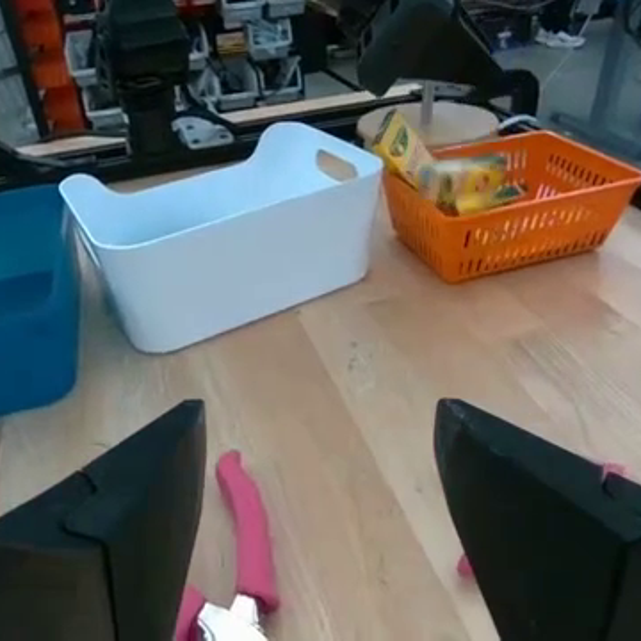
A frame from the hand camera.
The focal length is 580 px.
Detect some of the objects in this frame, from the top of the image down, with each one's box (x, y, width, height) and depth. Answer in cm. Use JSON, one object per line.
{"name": "white plastic bin", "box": [246, 18, 48, 43], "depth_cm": 205.5}
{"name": "white plastic bin", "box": [260, 55, 44, 50], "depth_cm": 217.0}
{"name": "white plastic bin", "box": [215, 59, 45, 53], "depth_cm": 214.5}
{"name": "yellow packet", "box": [372, 109, 61, 80], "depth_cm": 42.0}
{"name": "white plastic bin", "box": [59, 123, 324, 230], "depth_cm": 33.0}
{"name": "yellow packet", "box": [418, 155, 88, 60], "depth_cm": 39.8}
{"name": "red-handled pliers", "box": [174, 450, 106, 191], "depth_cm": 21.7}

